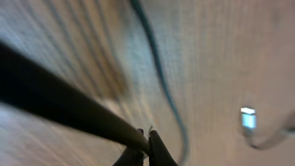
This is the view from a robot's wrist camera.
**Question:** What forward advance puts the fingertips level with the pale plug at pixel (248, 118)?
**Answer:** 11.0 cm

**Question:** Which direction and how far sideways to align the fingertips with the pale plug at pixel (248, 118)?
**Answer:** right by 15.4 cm

